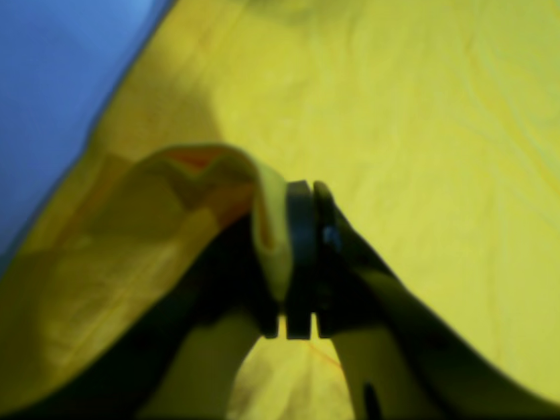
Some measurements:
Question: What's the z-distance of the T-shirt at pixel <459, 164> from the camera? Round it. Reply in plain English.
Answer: Judging by eye, the T-shirt at pixel <459, 164> is 8 inches from the camera.

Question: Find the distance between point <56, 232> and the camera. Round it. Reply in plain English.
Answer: Judging by eye, point <56, 232> is 4 inches from the camera.

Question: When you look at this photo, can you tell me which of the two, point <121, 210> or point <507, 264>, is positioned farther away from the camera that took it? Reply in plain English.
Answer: Given point <121, 210> and point <507, 264>, the farther one from the lens is point <507, 264>.

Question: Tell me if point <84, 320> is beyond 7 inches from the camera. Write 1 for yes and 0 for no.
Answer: 0

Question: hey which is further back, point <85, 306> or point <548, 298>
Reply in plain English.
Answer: When point <85, 306> and point <548, 298> are compared by camera distance, the farther is point <548, 298>.

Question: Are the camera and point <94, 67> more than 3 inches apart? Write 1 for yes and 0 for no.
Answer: 1

